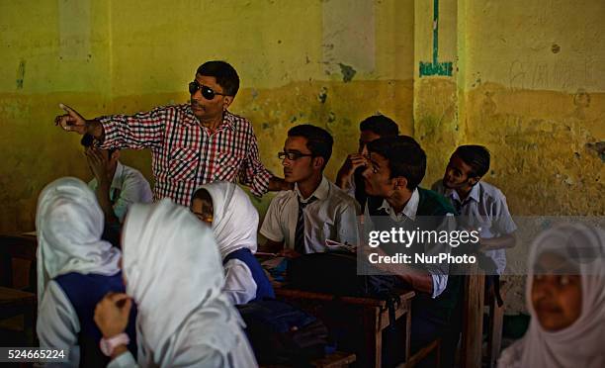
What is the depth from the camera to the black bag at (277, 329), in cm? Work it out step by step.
Edges: (245, 333), (327, 333)
Real span across the line of sight ≈ 26.6 cm
Span in pixels = 327 − 245 = 82 px
Focal length ≈ 790 px
Depth = focal length × real span / span in pixels = 790 × 26.6 / 82 = 256.3 cm
